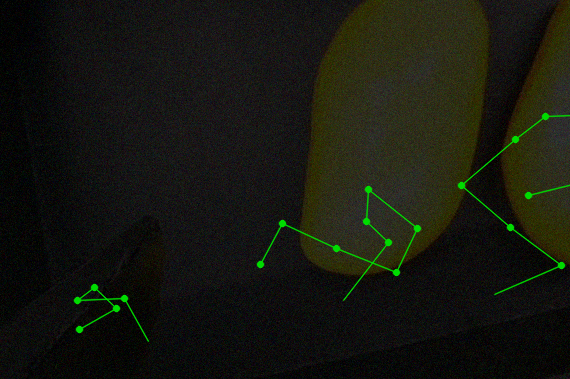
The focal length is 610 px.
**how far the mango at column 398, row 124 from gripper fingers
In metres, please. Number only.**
0.083

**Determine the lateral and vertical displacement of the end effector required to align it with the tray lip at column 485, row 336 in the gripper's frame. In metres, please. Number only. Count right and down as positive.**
[+0.032, +0.093]

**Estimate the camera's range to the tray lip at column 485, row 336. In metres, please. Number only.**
0.197

